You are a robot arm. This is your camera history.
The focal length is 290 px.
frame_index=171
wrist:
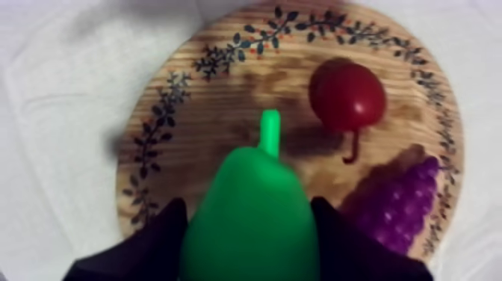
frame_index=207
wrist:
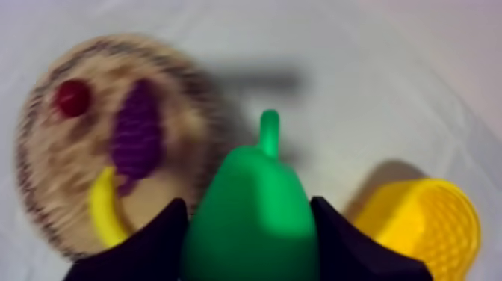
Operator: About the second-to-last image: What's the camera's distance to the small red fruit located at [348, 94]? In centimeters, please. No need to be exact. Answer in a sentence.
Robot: The distance from the camera to the small red fruit located at [348, 94] comes out to 16 centimeters.
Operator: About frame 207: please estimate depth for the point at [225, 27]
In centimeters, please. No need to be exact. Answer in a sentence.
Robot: The camera depth at the point at [225, 27] is 35 centimeters.
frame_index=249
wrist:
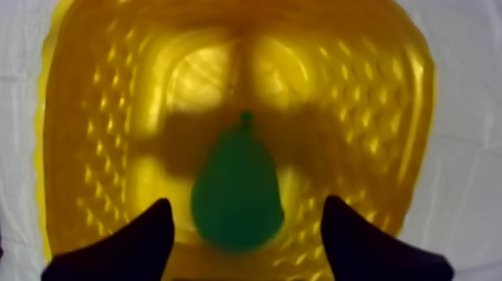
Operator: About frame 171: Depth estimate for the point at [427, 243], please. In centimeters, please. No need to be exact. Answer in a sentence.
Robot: The camera sees the point at [427, 243] at a depth of 24 centimeters.
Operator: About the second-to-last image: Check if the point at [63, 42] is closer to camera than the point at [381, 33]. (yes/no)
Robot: yes
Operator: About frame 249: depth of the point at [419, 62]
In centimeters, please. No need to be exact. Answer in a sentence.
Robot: Along the camera's viewing axis, the point at [419, 62] is 13 centimeters out.
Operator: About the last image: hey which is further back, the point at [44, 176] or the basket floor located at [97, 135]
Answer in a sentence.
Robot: Of the point at [44, 176] and the basket floor located at [97, 135], the one with the larger depth is the basket floor located at [97, 135].
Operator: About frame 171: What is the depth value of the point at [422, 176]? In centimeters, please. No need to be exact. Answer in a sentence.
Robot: As far as I can tell, the point at [422, 176] is 19 centimeters from the camera.
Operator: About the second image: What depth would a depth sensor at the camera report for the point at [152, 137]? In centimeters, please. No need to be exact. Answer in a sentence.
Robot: The point at [152, 137] has a depth from the camera of 29 centimeters.
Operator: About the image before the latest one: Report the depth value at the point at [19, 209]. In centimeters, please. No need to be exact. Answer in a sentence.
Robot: Measured from the camera, the point at [19, 209] is 30 centimeters away.
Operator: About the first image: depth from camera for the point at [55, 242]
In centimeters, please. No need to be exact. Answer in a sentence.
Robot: The range from the camera to the point at [55, 242] is 19 centimeters.
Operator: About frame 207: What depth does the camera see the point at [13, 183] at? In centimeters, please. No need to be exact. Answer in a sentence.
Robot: The depth of the point at [13, 183] is 30 centimeters.
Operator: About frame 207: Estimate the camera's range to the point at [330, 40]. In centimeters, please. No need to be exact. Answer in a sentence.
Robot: From the lens, the point at [330, 40] is about 37 centimeters away.
